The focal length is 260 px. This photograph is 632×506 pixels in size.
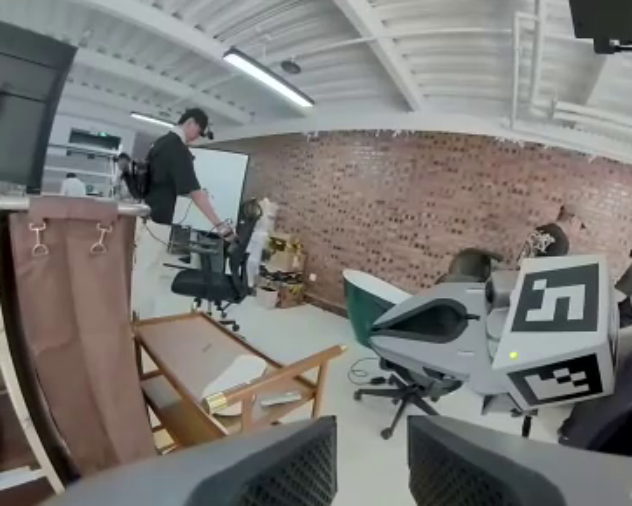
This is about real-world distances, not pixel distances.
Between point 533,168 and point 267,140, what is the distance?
4.175 m

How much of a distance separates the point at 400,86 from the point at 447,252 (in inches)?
77.20

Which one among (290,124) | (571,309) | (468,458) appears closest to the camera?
(468,458)

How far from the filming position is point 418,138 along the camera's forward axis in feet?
10.244

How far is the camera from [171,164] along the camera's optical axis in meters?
1.794

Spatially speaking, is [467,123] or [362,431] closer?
[362,431]

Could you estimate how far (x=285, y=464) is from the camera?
0.071 m

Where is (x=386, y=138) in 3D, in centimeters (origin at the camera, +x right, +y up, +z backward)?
(89.4, 156.3, -337.8)

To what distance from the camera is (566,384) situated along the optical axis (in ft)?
0.320

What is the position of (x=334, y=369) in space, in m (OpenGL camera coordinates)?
(0.127, -0.954, -2.039)

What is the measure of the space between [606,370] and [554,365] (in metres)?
0.036

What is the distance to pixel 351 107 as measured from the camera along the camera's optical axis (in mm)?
3773

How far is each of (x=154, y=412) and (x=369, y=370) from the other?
1.733 metres

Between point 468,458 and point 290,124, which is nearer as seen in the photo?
point 468,458

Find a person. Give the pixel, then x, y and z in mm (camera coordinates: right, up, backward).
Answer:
[180,182], at (-956, 506, -1835)

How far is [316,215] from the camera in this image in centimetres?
388.6

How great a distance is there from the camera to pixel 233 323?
2537 mm

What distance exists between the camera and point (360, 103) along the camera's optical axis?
12.120 ft
